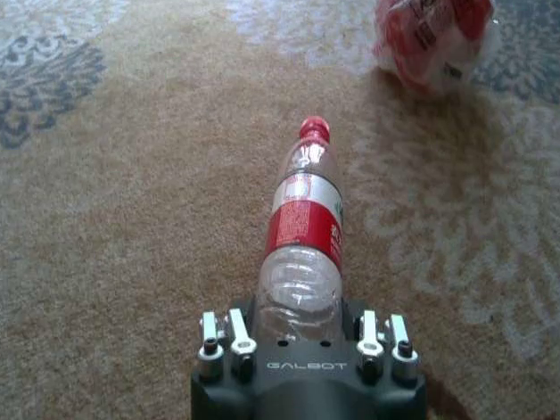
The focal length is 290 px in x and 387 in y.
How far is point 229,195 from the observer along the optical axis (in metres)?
0.30

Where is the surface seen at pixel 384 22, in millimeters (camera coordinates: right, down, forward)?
(142, -190, 390)

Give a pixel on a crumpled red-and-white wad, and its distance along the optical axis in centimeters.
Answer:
[432,35], 35.4 centimeters

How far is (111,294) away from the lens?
0.796 feet

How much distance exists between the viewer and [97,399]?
7.77 inches

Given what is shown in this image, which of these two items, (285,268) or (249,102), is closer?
(285,268)

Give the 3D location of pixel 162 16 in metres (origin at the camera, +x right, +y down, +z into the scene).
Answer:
(-0.243, -0.301, 0.602)

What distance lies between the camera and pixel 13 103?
425 mm

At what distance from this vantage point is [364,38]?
502 mm

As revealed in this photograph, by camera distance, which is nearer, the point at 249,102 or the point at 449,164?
the point at 449,164

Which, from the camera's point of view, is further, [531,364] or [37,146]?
[37,146]

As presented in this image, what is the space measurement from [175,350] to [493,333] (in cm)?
23.5

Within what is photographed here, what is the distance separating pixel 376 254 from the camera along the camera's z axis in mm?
254

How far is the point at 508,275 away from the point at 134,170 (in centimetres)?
37.5

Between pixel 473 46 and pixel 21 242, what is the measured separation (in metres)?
0.53

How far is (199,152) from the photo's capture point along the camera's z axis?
34.3cm

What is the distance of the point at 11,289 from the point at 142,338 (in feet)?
0.43

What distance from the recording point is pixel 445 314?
220mm
